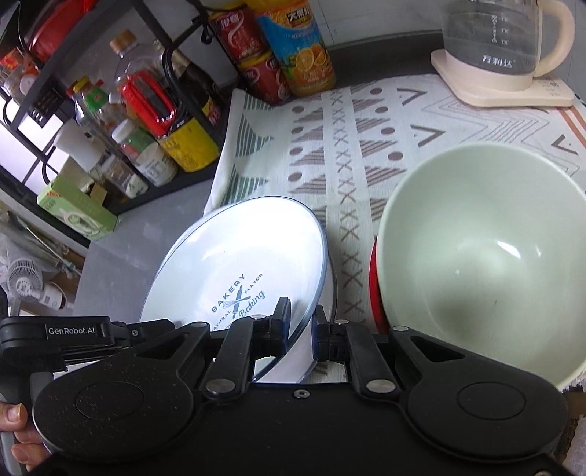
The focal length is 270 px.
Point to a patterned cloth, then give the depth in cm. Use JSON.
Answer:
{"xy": [366, 146], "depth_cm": 30.8}

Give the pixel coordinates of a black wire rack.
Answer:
(47, 99)

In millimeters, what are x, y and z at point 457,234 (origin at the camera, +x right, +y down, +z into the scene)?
(119, -3, 173)

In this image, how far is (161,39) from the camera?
229mm

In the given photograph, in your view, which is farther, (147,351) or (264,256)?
(264,256)

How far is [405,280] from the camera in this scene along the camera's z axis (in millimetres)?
150

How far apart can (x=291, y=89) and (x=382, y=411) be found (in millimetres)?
456

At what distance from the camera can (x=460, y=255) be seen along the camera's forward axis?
6.86 inches

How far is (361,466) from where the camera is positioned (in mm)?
33

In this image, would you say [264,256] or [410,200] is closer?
[410,200]

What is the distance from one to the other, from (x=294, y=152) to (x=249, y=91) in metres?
0.169

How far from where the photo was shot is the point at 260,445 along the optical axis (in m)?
0.039

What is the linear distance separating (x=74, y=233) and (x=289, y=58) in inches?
46.70

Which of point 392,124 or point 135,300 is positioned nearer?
point 392,124

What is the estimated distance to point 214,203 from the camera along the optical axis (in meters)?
0.330

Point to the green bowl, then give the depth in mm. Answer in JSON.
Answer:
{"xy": [487, 256], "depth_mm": 166}

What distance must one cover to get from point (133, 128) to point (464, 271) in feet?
1.505

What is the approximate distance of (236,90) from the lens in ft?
1.192

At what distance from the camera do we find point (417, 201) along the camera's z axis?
0.153 metres

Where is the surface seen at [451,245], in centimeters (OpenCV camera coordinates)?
(11.5, 0.5, 17.5)
